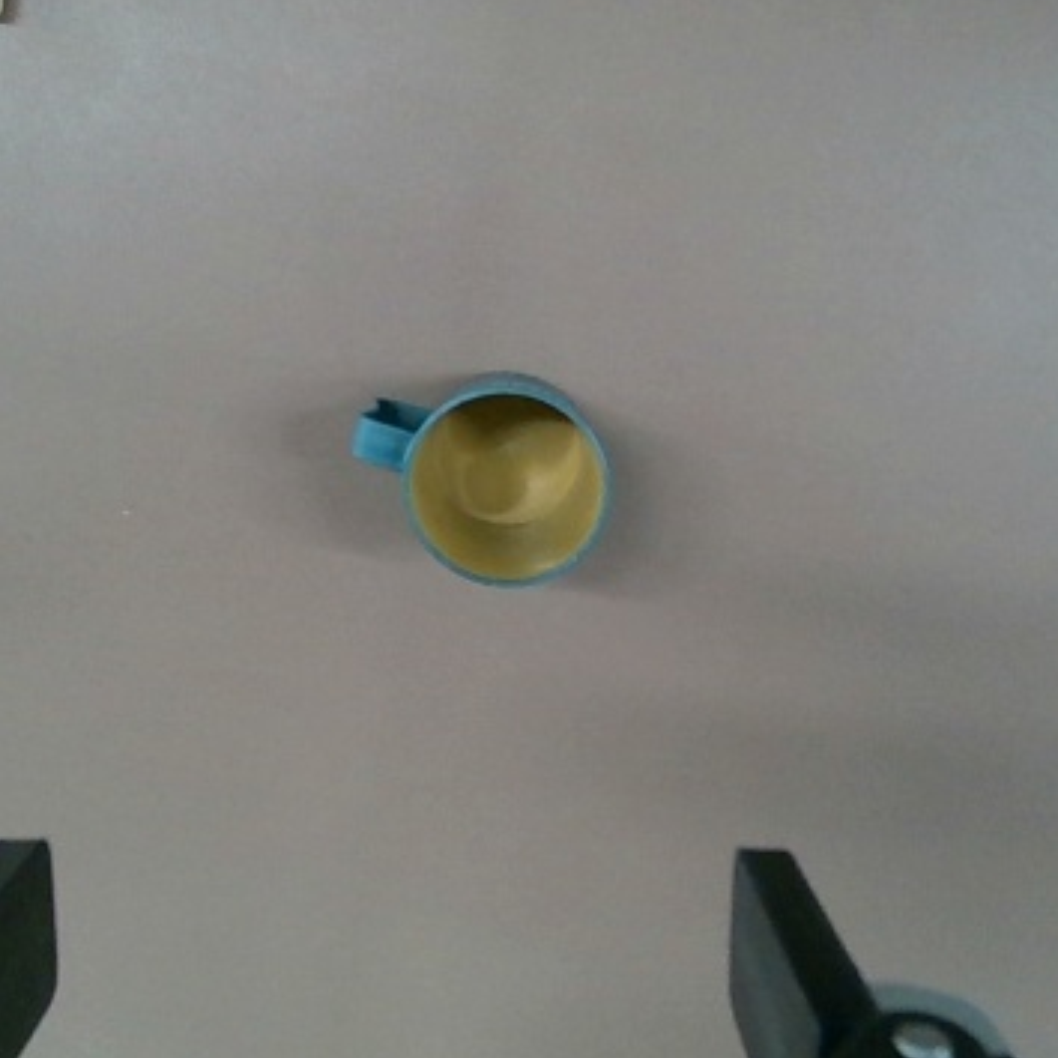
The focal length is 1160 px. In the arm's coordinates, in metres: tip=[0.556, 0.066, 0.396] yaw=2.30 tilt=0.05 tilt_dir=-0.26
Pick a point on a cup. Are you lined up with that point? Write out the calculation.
Cup: at (503, 464)
Going straight down, the gripper lands at: (480, 460)
Offset right in the image ~ 0.011 m
Offset up in the image ~ -0.002 m
Image right, in the arm's axes = (cos(yaw), sin(yaw)) = (cos(2.30), sin(2.30)) = (-0.666, 0.746)
Image up, in the arm's axes = (-sin(yaw), cos(yaw)) = (-0.746, -0.666)
Move = offset right * image right + offset up * image up = 0.011 * (-0.666, 0.746) + (-0.002) * (-0.746, -0.666) = (-0.006, 0.010) m
Goal = tip + move = (0.556, 0.066) + (-0.006, 0.010) = (0.550, 0.076) m
Length of the move = sqrt((-0.006)**2 + 0.010**2) = 0.012 m
Lined up (within 0.02 m)? 0.012 < 0.02, so yes
